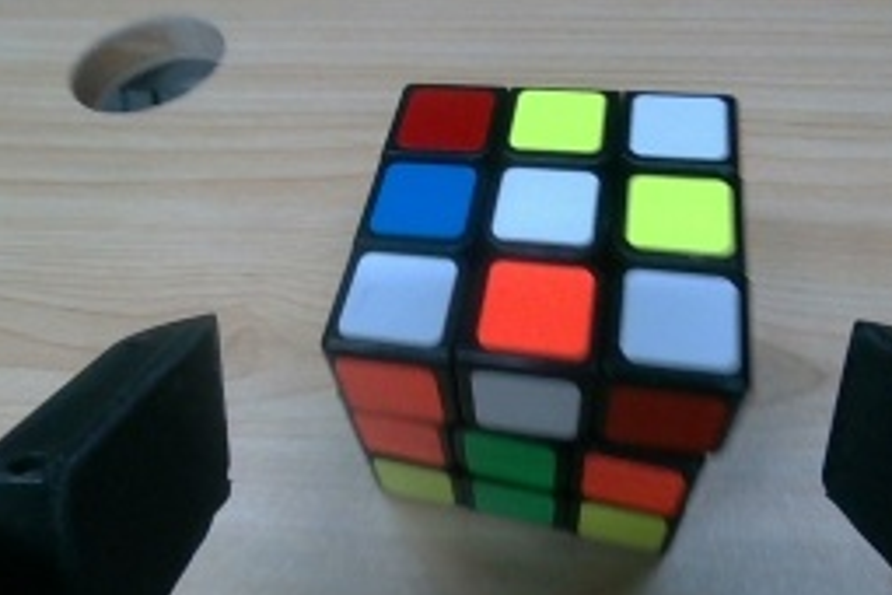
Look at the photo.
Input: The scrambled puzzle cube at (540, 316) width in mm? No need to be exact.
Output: About 54mm across.
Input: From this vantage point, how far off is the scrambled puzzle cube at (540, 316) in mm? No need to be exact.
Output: Somewhere near 100mm.
